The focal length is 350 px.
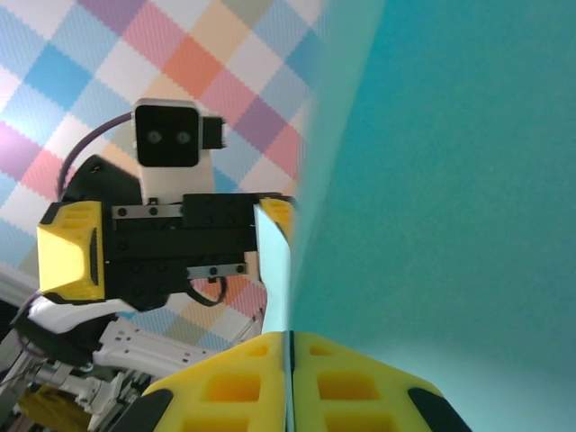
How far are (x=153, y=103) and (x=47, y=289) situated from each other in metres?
0.129

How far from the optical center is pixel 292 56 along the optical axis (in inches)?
28.69

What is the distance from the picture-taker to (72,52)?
639 mm

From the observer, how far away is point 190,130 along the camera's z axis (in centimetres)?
23.8

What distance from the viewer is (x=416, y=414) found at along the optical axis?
0.182 ft

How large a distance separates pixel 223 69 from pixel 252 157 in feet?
0.616

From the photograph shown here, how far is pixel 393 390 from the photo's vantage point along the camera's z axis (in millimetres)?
62

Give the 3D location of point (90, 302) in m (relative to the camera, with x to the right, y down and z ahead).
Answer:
(-0.117, 0.052, 0.213)

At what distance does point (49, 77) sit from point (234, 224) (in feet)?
2.012

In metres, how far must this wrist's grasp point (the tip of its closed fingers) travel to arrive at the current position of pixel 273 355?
0.018

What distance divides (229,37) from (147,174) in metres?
0.547

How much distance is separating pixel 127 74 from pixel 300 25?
0.354 meters

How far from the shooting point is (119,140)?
2.195ft

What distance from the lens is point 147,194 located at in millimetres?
252

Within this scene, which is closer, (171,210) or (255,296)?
(171,210)

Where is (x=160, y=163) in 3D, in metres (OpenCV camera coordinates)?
(-0.084, -0.037, 0.241)

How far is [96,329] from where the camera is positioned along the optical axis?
512mm

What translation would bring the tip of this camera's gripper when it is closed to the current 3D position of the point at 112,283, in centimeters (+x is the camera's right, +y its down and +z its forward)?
(-11.4, 0.8, 13.8)

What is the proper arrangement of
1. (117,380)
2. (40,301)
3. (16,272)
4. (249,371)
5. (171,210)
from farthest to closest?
(117,380) > (16,272) > (40,301) > (171,210) > (249,371)

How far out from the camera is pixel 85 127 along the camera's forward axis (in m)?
0.685

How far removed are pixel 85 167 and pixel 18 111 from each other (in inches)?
20.14

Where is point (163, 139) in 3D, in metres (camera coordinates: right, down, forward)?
(-0.080, -0.052, 0.236)

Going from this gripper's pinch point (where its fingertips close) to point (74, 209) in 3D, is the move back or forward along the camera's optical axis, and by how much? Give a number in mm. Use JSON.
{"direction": "forward", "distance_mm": 104}

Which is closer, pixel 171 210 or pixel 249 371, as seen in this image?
pixel 249 371

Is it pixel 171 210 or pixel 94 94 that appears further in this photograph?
pixel 94 94

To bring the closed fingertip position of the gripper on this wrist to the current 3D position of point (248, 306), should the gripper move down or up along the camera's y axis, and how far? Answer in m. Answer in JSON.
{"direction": "down", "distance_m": 0.194}

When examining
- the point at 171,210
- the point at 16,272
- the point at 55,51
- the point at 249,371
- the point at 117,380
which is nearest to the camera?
the point at 249,371
